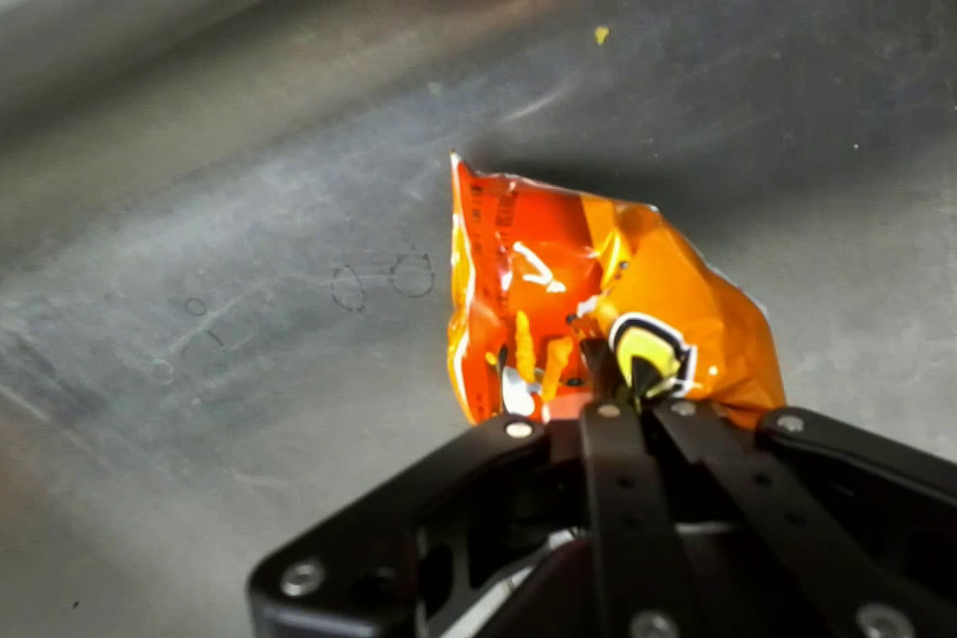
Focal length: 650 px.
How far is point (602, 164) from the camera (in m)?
0.20
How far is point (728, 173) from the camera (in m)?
0.20
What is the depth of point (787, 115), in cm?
18.6
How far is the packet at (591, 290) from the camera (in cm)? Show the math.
Real size ≈ 6.9 cm
Opposite edges: (451, 289), (741, 292)
Apparent size = √((741 - 451)² + (292 - 289)²) = 290 px
Depth = focal length · real size / apparent size = 650 · 6.9 / 290 = 15.5 cm
